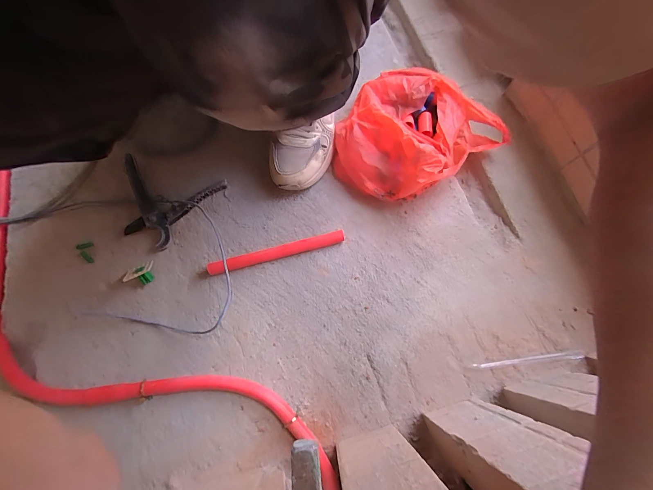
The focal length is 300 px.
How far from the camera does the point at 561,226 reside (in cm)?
53.4

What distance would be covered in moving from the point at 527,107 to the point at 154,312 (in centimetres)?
77.0

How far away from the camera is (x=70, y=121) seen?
305 millimetres

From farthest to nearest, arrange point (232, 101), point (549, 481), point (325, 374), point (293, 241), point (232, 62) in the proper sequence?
1. point (293, 241)
2. point (325, 374)
3. point (549, 481)
4. point (232, 101)
5. point (232, 62)

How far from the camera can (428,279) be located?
20.07 inches

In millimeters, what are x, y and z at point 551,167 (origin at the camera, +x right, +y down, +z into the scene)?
(415, -142, 548)

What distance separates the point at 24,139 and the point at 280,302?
1.174 ft

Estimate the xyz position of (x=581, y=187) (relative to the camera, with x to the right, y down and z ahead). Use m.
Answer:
(0.431, -0.098, 0.501)

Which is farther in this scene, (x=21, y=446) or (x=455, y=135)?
(x=455, y=135)

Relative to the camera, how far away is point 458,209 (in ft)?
1.798

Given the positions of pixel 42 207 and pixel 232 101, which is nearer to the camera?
pixel 232 101

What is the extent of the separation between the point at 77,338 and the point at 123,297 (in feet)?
0.287

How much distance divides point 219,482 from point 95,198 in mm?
509

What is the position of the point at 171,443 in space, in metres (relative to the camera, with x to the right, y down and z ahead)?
(-0.226, 0.289, 0.432)

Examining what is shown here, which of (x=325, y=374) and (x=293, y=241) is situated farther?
(x=293, y=241)

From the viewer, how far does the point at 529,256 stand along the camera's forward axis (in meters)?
0.528

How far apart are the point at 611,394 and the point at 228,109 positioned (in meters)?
0.233

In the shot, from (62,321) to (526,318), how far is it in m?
0.764

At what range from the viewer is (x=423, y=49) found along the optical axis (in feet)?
2.158

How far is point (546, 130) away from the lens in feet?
1.795

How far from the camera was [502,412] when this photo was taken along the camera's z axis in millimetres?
368

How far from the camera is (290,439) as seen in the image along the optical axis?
1.449 feet

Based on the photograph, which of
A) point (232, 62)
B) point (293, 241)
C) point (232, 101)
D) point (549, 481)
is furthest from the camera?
point (293, 241)
